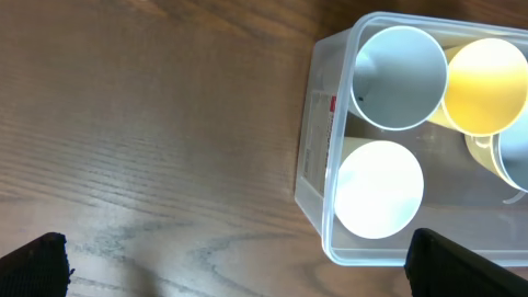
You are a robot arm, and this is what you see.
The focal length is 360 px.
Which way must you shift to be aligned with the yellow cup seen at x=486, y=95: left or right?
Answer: right
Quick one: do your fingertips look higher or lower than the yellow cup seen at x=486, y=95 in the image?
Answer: lower
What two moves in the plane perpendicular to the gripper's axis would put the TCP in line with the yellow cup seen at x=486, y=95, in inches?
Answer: 8.5 inches right, then 1.5 inches down
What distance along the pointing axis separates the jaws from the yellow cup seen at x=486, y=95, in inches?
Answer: 8.2 inches
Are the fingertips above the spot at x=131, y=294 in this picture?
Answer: yes
